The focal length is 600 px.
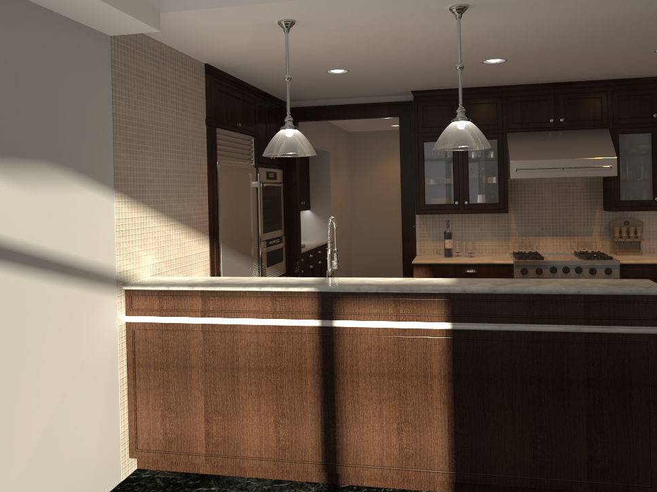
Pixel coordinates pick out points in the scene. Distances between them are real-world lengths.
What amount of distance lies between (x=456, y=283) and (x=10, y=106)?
2280mm

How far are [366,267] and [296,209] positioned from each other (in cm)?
370

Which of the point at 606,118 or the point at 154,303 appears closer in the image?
the point at 154,303

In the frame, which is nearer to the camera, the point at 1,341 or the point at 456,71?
the point at 1,341

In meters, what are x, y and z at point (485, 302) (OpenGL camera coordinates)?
(0.79, -0.28, -3.06)

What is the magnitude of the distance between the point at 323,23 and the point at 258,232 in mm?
2536

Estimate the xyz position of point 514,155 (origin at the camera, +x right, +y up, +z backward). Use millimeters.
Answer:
(1743, 854, -5582)

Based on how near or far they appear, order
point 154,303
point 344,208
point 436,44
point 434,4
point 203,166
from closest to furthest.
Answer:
point 434,4, point 154,303, point 436,44, point 203,166, point 344,208

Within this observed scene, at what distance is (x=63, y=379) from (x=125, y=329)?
0.56 meters

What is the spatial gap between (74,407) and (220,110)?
2.59 metres

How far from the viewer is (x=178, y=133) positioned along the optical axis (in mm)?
4092

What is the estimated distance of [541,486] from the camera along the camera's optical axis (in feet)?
10.1

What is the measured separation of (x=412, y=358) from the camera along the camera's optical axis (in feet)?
10.4

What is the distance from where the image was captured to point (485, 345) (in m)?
3.08

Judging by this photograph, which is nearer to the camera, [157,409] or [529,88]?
[157,409]

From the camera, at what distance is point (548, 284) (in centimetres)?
307

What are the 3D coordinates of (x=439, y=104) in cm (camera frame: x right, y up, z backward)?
(111, 141, -592)

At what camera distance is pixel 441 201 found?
601 centimetres

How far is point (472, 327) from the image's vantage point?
3.06 meters

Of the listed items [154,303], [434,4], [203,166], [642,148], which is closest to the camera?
[434,4]

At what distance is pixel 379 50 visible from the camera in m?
4.19

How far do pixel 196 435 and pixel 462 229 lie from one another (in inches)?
147

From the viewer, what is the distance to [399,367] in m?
3.19
